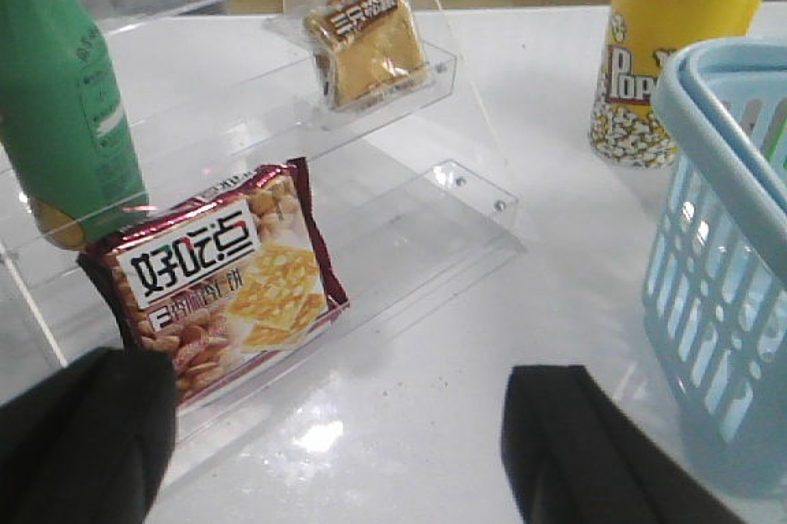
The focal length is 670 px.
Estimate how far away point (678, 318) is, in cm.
41.8
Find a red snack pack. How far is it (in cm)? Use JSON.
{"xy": [220, 284], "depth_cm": 39.7}
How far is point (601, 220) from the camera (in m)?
0.56
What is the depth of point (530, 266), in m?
0.52
